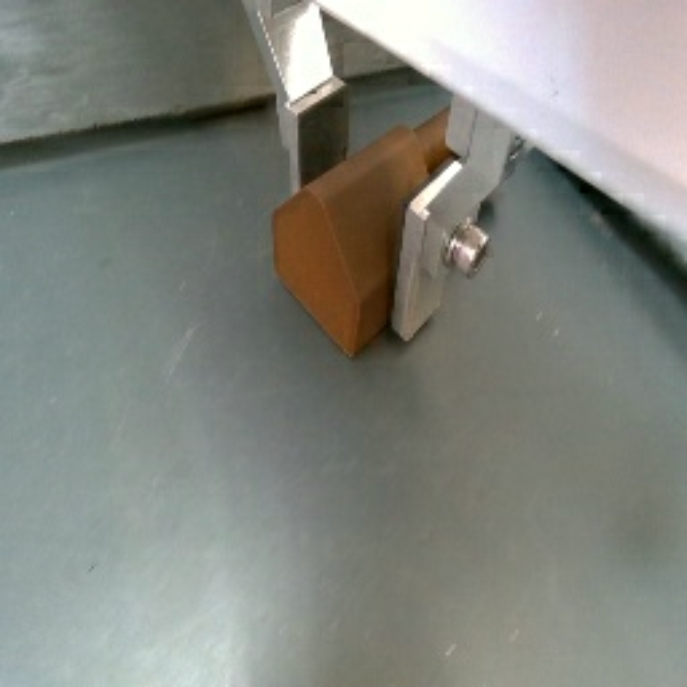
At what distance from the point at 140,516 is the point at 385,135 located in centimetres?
11.0

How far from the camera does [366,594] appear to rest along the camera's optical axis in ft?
0.337

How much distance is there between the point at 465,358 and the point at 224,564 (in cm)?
8.8

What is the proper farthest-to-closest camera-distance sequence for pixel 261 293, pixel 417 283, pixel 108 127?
pixel 108 127 > pixel 261 293 > pixel 417 283

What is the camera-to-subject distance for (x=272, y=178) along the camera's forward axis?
0.178 metres

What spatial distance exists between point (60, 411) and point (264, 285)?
0.224ft

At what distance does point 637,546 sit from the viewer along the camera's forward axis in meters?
0.113

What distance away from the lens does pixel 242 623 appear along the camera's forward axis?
0.098 m

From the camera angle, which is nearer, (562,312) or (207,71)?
(562,312)

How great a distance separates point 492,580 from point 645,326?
0.100 metres

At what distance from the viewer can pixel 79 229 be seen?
0.156 metres

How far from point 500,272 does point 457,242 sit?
0.061m

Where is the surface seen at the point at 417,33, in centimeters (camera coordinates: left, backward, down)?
(-1.5, -7.9, -4.4)

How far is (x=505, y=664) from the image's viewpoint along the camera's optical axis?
0.097 metres

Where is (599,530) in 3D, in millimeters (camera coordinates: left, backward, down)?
(-72, -114, 38)

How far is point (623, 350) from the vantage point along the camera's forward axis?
145mm

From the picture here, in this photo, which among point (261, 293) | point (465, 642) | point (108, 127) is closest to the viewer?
point (465, 642)

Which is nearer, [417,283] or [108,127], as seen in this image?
[417,283]

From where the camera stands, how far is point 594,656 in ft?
0.326

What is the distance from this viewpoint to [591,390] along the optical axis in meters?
0.136

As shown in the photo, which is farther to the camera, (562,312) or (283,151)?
(283,151)

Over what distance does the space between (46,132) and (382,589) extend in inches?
7.11

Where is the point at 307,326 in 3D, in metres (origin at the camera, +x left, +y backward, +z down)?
(0.009, -0.141, -0.005)
